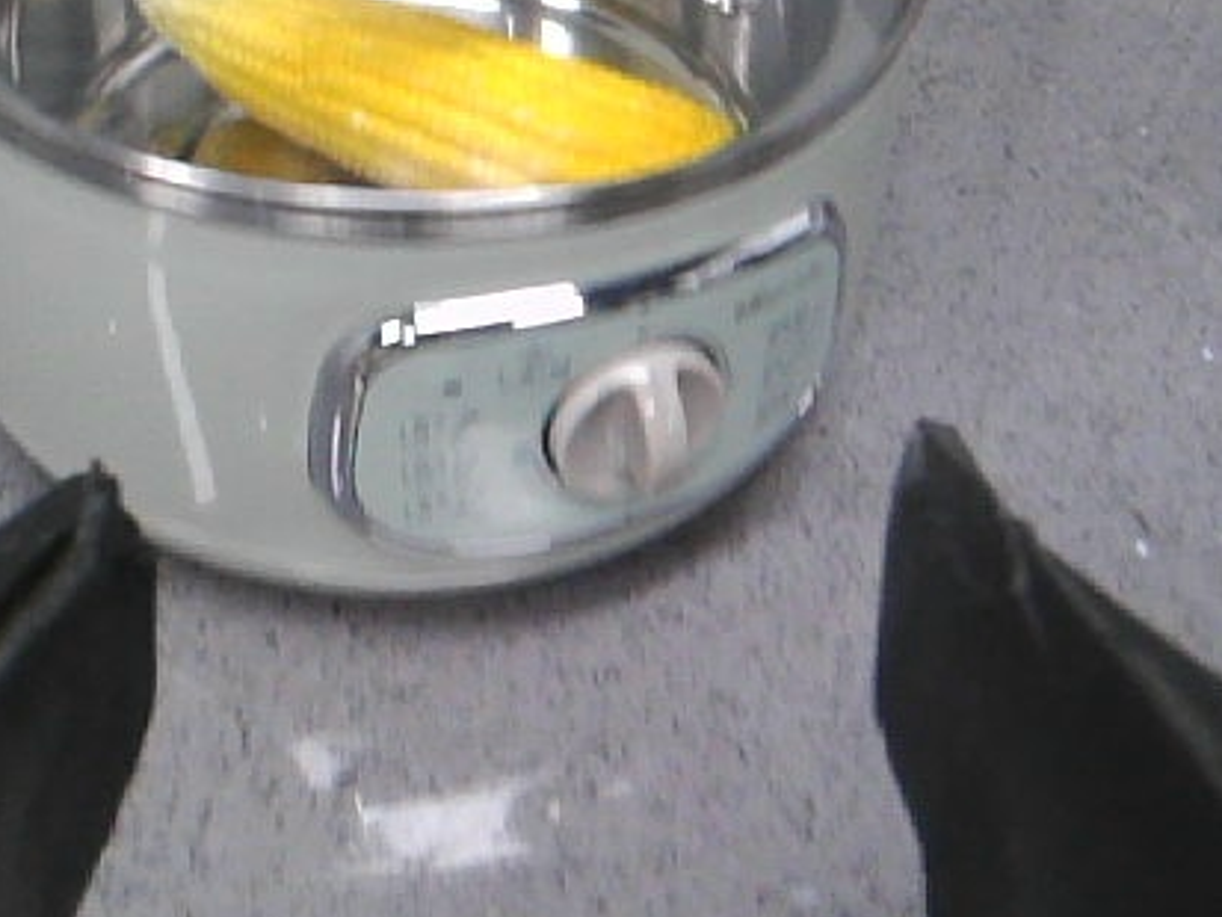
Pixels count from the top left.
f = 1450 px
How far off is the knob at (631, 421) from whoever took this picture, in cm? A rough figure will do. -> 28 centimeters.
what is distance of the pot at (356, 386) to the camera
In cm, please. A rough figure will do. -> It's roughly 27 centimeters from the lens.
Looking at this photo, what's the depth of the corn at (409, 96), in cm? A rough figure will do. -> The depth is 36 centimeters.
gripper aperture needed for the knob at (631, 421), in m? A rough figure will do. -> Just about 0.04 meters.
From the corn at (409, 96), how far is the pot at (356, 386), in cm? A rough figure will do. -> They're about 11 centimeters apart.
